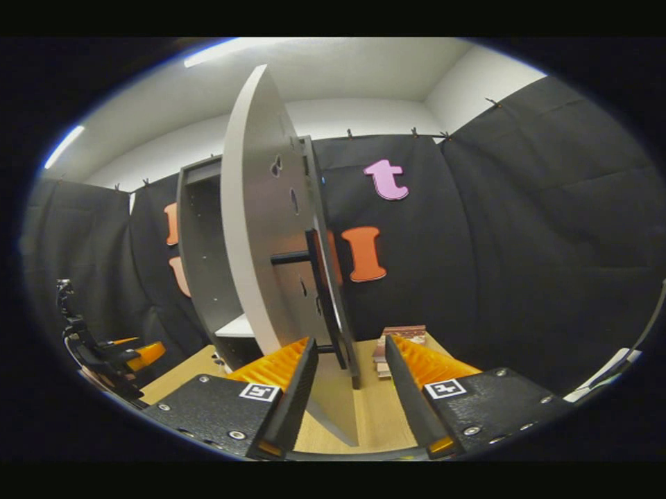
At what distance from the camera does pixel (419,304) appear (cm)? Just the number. 103.6
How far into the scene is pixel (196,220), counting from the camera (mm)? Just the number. 638
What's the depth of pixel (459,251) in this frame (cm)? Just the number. 104.6
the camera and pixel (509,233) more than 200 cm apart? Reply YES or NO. NO
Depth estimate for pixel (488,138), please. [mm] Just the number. 837
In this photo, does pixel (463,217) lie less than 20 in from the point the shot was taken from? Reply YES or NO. NO
